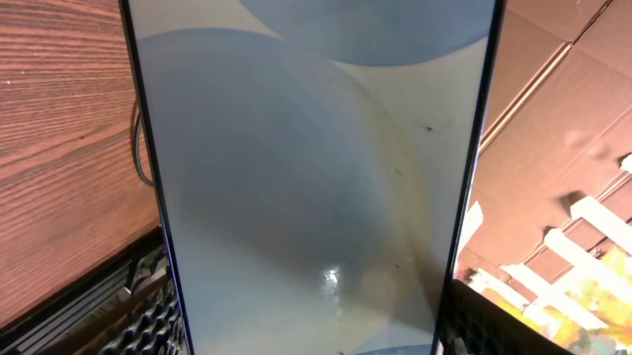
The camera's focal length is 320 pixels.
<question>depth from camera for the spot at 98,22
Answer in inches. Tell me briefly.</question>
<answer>Seen from the camera, the spot at 98,22 lies at a depth of 8.1in.</answer>
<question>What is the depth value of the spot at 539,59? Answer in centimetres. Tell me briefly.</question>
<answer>The estimated depth of the spot at 539,59 from the camera is 73.0cm.</answer>
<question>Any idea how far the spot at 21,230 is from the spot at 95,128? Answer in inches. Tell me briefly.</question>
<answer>The distance from the spot at 21,230 to the spot at 95,128 is 3.8in.</answer>
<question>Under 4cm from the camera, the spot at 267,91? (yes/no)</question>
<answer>No</answer>
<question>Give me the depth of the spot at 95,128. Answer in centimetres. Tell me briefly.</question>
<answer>The spot at 95,128 has a depth from the camera of 25.4cm.</answer>
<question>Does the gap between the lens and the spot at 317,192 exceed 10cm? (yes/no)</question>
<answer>No</answer>
